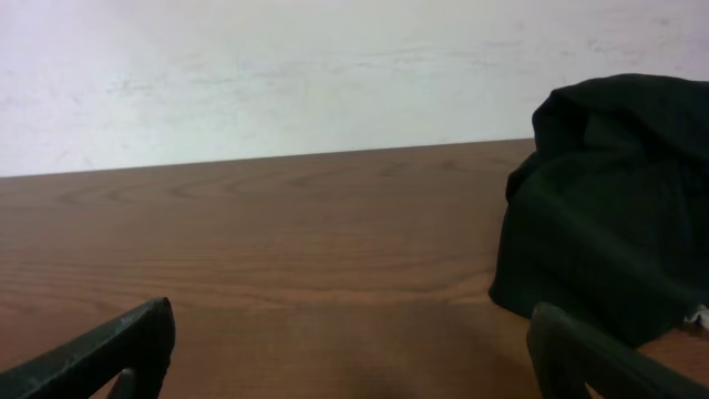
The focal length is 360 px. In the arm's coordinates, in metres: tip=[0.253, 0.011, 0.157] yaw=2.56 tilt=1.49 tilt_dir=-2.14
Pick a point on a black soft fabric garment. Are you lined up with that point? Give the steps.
Black soft fabric garment: pixel (604, 243)
Going straight down, the gripper lands: below the image
Error right in the image ≈ 0.163 m
Error up in the image ≈ 0.137 m
Image right, in the arm's axes = (cos(yaw), sin(yaw)) = (cos(2.56), sin(2.56)) = (-0.836, 0.549)
Image up, in the arm's axes = (-sin(yaw), cos(yaw)) = (-0.549, -0.836)
Move = error right × image right + error up × image up = 0.163 × (-0.836, 0.549) + 0.137 × (-0.549, -0.836) = (-0.211, -0.025) m
New position = tip + move = (0.253, 0.011) + (-0.211, -0.025) = (0.042, -0.014) m
Length of the move = √((-0.211)² + (-0.025)²) = 0.212 m
Lined up (within 0.02 m)? 0.212 ≥ 0.02, so no
